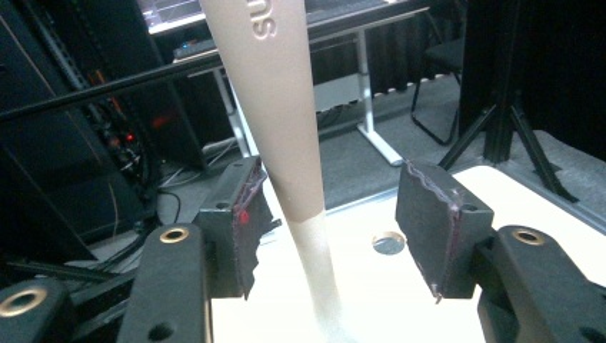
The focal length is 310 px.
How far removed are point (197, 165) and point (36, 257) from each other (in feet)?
2.58

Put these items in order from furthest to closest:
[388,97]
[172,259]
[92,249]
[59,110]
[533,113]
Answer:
[388,97] → [92,249] → [533,113] → [59,110] → [172,259]

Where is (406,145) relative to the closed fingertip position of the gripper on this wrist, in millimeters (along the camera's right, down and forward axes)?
(527, -141, 1498)

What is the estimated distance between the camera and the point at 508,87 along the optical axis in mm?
1157

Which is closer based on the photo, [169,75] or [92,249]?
[169,75]

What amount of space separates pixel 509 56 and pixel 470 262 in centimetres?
130.0

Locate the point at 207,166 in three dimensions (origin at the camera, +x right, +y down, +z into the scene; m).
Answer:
(-0.538, -0.030, 1.752)

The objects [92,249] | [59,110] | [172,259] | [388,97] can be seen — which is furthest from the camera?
[388,97]

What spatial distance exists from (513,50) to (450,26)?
833 millimetres

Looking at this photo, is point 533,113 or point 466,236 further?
point 533,113

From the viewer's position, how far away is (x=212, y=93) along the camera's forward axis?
179.3cm

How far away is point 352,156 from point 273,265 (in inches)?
47.66

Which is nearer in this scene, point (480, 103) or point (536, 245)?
point (536, 245)

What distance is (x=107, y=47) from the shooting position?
1500 mm

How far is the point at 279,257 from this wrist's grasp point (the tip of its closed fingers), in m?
0.39

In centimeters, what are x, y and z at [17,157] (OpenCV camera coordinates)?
(-110.0, -5.4, 118.6)

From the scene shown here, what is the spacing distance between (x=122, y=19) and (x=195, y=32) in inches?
11.85

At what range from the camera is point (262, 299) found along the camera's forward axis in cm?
42.9

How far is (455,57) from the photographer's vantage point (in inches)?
52.39

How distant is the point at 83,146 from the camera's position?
1.22 meters

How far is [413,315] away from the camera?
371 millimetres

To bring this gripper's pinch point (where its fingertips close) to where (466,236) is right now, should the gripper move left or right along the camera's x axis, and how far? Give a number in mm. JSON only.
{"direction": "right", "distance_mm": 30}

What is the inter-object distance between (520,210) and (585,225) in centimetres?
7.3

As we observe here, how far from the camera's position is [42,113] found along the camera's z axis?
85.0cm

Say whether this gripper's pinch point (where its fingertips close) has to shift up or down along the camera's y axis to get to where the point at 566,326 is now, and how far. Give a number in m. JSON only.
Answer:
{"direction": "down", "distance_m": 0.022}

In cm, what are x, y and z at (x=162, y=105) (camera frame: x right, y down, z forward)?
(-71.0, -33.6, 155.6)

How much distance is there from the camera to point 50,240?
1111 millimetres
